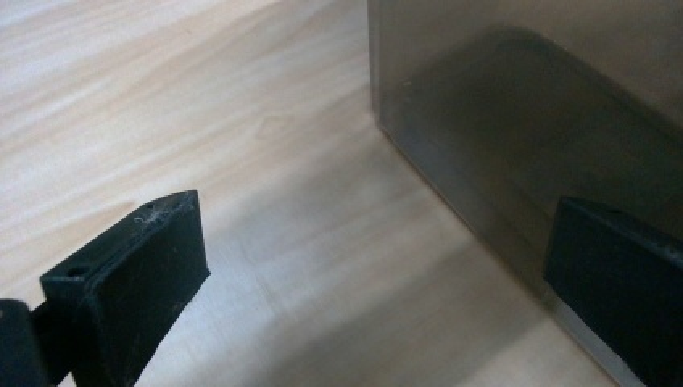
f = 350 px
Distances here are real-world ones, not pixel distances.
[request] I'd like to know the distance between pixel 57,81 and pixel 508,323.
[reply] 25.6 centimeters.
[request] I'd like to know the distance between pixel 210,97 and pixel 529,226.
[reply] 16.3 centimeters.
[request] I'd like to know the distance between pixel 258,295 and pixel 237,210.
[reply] 4.0 centimeters.
